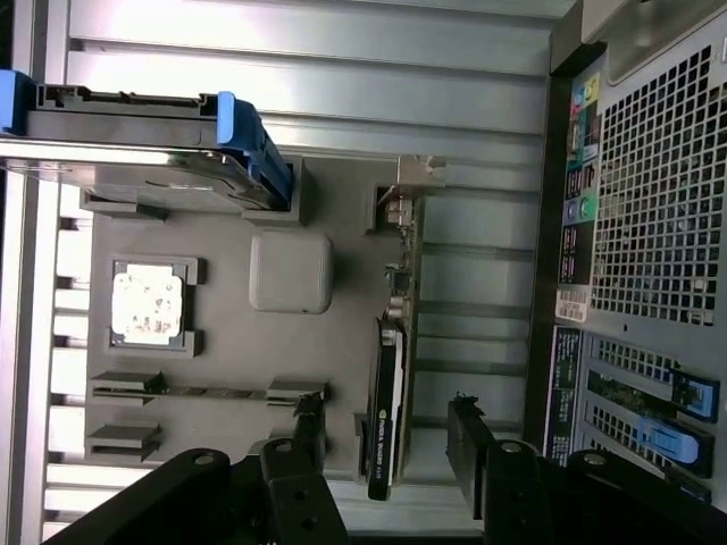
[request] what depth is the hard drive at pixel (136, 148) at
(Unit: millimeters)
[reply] 147 millimeters
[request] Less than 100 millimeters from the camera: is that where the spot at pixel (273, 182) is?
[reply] no
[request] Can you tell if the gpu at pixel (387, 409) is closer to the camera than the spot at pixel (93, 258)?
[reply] yes
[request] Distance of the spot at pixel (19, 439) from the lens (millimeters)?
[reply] 300 millimeters
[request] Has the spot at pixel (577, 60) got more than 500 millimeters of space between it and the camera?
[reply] no
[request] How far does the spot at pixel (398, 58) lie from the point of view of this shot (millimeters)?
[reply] 300 millimeters
